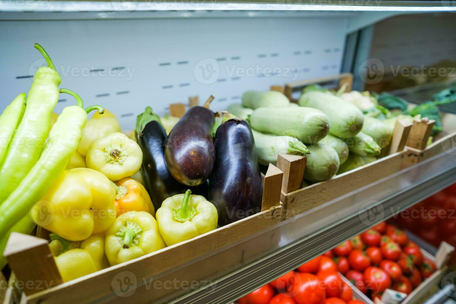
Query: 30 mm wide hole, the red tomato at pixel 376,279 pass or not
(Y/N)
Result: N
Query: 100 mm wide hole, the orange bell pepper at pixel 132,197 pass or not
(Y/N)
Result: Y
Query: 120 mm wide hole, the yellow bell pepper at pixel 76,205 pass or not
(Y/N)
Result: Y
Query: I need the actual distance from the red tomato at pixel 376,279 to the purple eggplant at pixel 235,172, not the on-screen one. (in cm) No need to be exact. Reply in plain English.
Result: distance from the red tomato at pixel 376,279 to the purple eggplant at pixel 235,172 is roughly 53 cm
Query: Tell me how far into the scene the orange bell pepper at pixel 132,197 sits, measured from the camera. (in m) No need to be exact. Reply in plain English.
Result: The camera is separated from the orange bell pepper at pixel 132,197 by 0.49 m.
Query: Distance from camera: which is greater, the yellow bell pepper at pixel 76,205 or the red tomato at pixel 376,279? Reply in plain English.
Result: When the yellow bell pepper at pixel 76,205 and the red tomato at pixel 376,279 are compared by camera distance, the farther is the red tomato.
